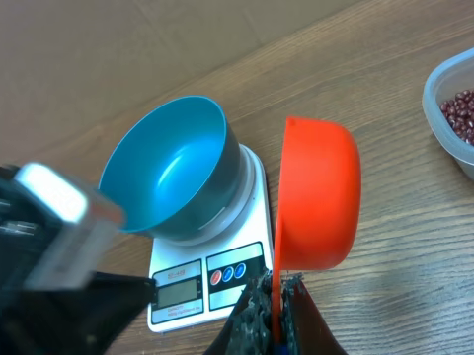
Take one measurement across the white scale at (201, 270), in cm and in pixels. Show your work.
True span ~ 18.8 cm
Edges: (148, 324), (267, 195)
Span in the image = sqrt((267 - 148)**2 + (324 - 195)**2) = 176 px
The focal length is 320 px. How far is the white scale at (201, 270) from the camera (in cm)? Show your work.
Depth = focal length * true span / span in the image = 320 * 18.8 / 176 = 34.2 cm
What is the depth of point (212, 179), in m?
0.294
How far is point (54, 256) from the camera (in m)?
0.122
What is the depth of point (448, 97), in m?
0.295
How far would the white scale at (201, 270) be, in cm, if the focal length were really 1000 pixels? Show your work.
Depth = focal length * true span / span in the image = 1000 * 18.8 / 176 = 106.8 cm
